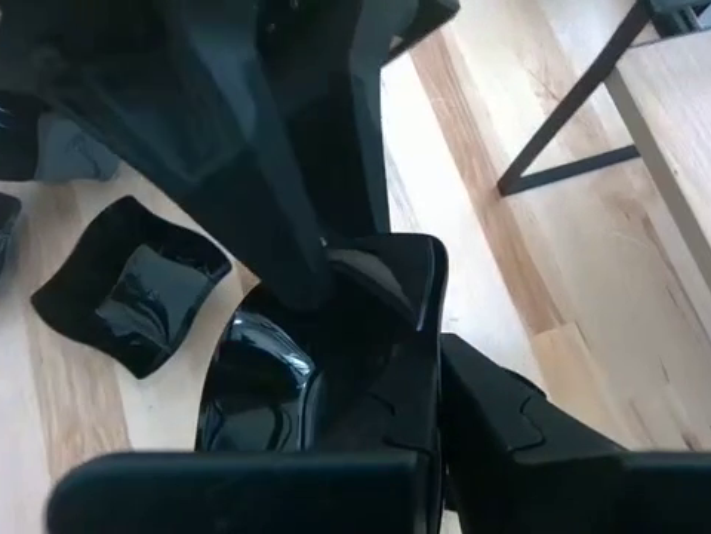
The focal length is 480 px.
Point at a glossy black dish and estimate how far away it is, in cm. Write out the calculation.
Position in the image: (120, 298)
Edge pixels: (90, 344), (170, 223)
Span in the image = √((170 − 90)² + (344 − 223)²) = 145 px
Real span ≈ 8.3 cm
Distance from the camera = focal length × real span / span in the image = 480 × 8.3 / 145 = 27.5 cm
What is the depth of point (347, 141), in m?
0.124
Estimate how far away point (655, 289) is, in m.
0.354
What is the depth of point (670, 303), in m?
0.352
